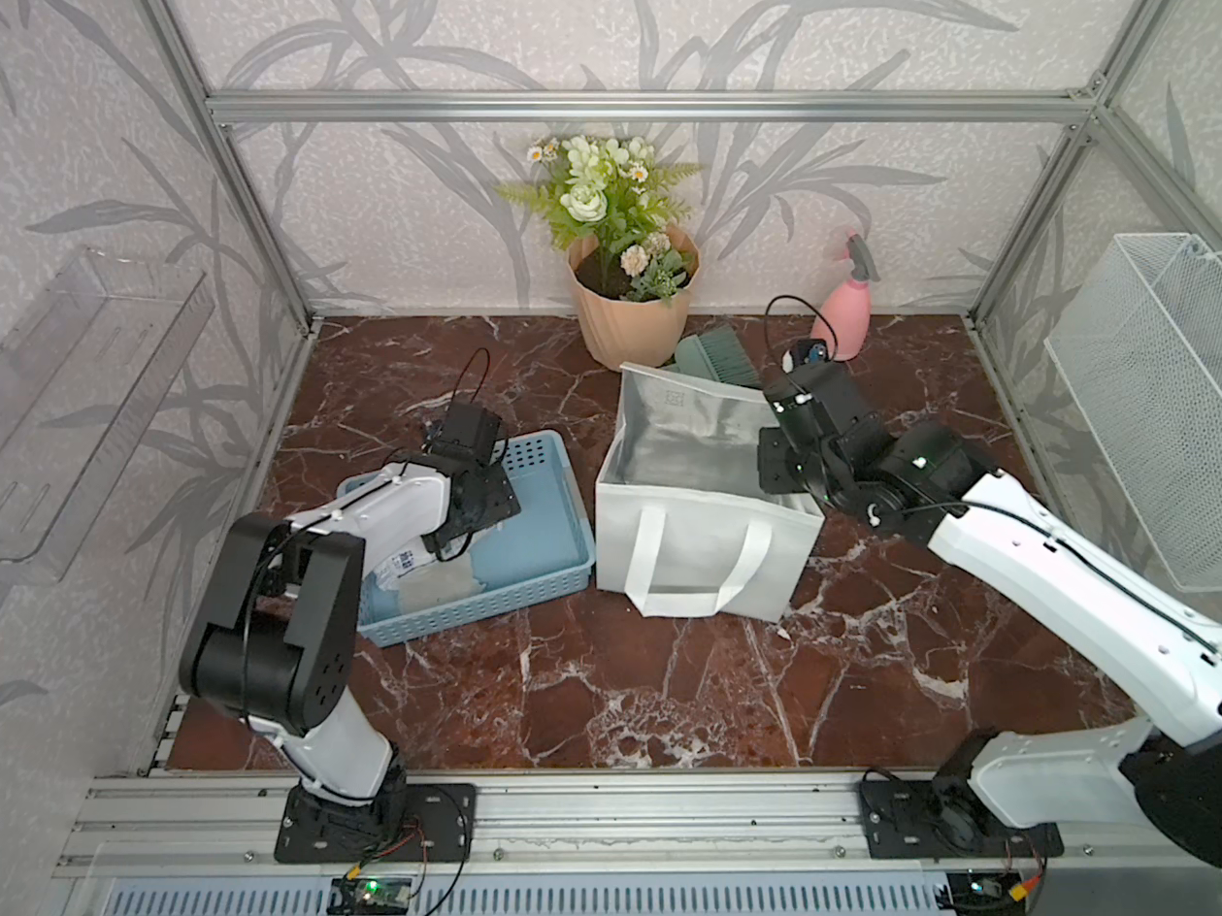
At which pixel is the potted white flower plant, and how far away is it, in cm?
(631, 264), 103.2 cm
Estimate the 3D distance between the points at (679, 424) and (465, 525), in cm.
28.6
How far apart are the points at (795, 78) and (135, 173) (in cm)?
84.3
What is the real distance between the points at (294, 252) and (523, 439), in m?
0.532
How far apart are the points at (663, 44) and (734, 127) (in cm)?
16.2
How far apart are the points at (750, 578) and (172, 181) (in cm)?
87.1
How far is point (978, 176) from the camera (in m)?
1.078
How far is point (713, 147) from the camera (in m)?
1.043
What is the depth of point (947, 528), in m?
0.493
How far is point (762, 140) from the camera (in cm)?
103.3
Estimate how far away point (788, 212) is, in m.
1.132
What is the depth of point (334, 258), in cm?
118.4
